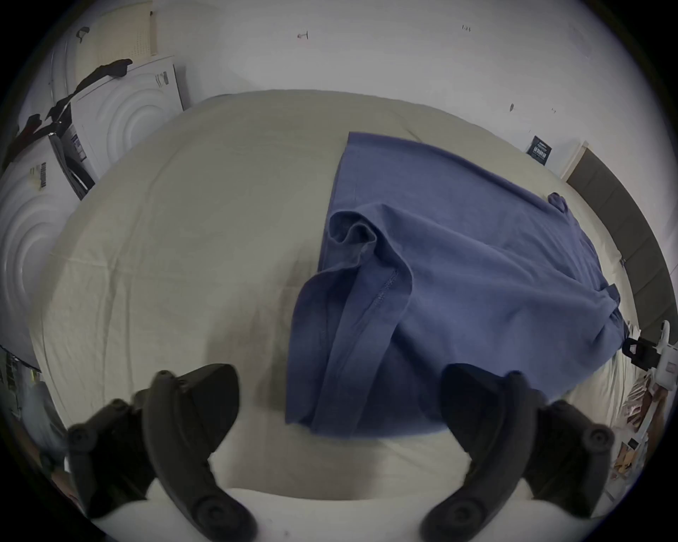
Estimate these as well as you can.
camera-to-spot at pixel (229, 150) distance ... 18cm
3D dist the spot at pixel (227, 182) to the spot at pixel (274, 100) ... 35cm
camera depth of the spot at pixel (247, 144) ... 19cm
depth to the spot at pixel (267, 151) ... 18cm
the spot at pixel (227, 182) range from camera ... 15cm
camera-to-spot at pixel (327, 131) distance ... 21cm
